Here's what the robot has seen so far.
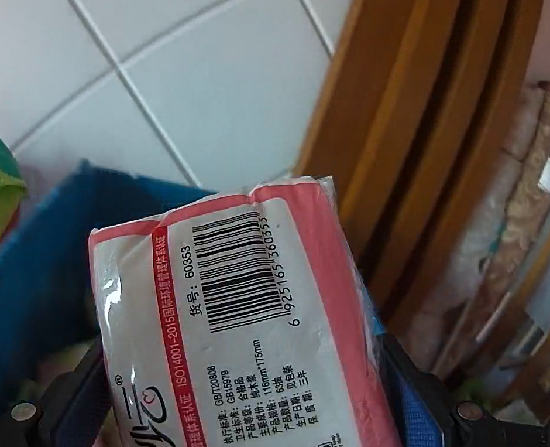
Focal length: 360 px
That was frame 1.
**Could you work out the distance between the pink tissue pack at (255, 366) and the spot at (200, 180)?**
distance from the pink tissue pack at (255, 366) to the spot at (200, 180) is roughly 76.5 cm

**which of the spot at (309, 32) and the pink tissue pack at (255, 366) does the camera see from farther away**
When the spot at (309, 32) and the pink tissue pack at (255, 366) are compared by camera distance, the farther is the spot at (309, 32).

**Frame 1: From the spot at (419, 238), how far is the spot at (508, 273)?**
Between the spot at (419, 238) and the spot at (508, 273), the distance is 37.9 cm.

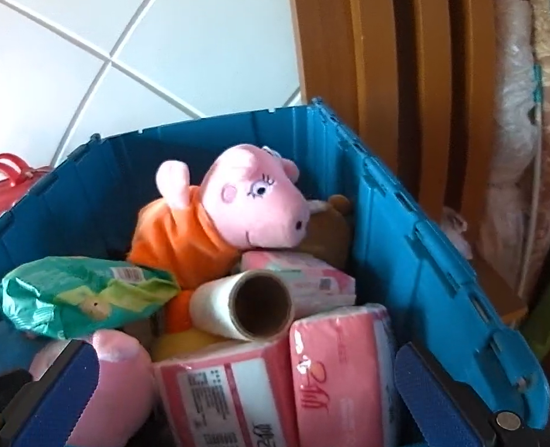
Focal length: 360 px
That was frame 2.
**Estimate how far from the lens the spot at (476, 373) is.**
The estimated depth of the spot at (476, 373) from the camera is 13.5 cm.

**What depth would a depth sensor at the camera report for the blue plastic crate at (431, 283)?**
The depth of the blue plastic crate at (431, 283) is 18.9 cm.

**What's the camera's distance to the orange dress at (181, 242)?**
In camera coordinates, the orange dress at (181, 242) has a depth of 31.4 cm.

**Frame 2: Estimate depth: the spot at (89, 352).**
The spot at (89, 352) is at a depth of 9.6 cm.

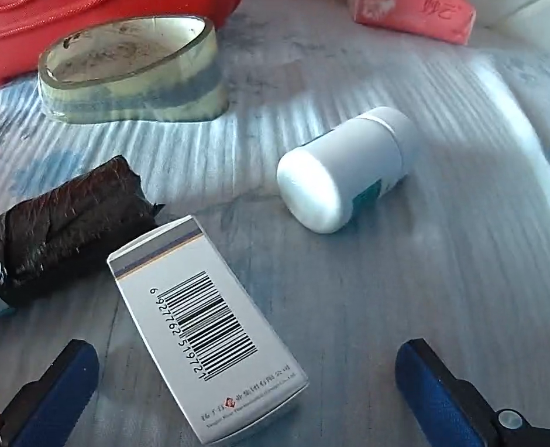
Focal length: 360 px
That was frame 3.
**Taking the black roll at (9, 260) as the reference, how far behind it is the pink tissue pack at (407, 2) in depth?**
Along the depth axis, the pink tissue pack at (407, 2) lies beyond the black roll at (9, 260) by 16.4 cm.

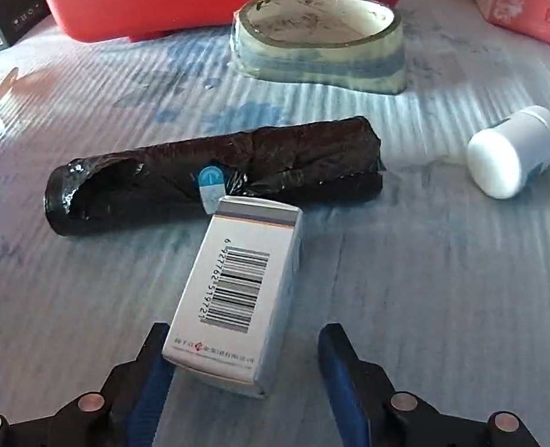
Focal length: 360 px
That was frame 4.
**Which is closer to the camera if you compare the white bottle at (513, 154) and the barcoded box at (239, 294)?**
Between the white bottle at (513, 154) and the barcoded box at (239, 294), the one that comes first in depth is the barcoded box.

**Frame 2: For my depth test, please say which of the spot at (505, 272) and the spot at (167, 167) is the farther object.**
Comparing the spot at (167, 167) and the spot at (505, 272), the more distant object is the spot at (505, 272).

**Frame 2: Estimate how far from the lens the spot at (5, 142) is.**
In camera coordinates, the spot at (5, 142) has a depth of 74.4 cm.

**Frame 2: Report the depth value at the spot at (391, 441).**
Seen from the camera, the spot at (391, 441) lies at a depth of 17.0 cm.

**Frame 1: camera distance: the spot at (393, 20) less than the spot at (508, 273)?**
yes

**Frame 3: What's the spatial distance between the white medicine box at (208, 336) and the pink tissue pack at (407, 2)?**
The distance of the white medicine box at (208, 336) from the pink tissue pack at (407, 2) is about 31.7 cm.

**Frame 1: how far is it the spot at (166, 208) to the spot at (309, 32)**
The segment joining the spot at (166, 208) and the spot at (309, 32) has a length of 49.2 cm.

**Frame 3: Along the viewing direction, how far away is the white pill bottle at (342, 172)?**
The white pill bottle at (342, 172) is at a depth of 12.2 cm.

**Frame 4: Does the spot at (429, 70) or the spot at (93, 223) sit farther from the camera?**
As for the spot at (429, 70) and the spot at (93, 223), the farther away is the spot at (429, 70).

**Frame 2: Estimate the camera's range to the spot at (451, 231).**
The spot at (451, 231) has a depth from the camera of 88.5 cm.

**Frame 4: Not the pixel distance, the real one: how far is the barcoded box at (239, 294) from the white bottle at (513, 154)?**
The direct distance between the barcoded box at (239, 294) and the white bottle at (513, 154) works out to 13.0 cm.

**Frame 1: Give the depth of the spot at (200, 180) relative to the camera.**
In camera coordinates, the spot at (200, 180) has a depth of 81.3 cm.

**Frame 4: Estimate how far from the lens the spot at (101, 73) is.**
The depth of the spot at (101, 73) is 24.5 cm.

